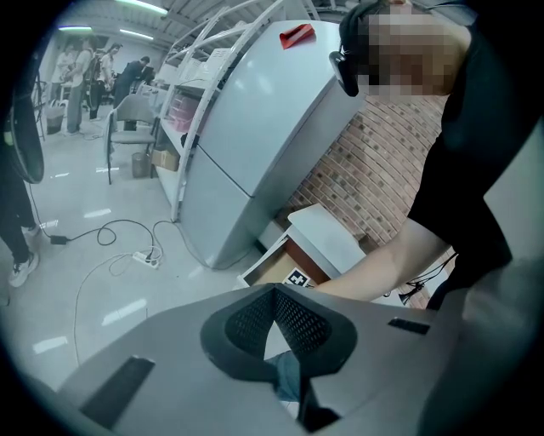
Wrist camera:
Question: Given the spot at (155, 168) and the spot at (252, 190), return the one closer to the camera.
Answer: The spot at (252, 190).

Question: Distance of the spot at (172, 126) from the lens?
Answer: Roughly 82.2cm.

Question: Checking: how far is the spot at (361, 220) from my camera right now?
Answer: Roughly 83.8cm.

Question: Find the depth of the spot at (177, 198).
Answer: Roughly 84.1cm.

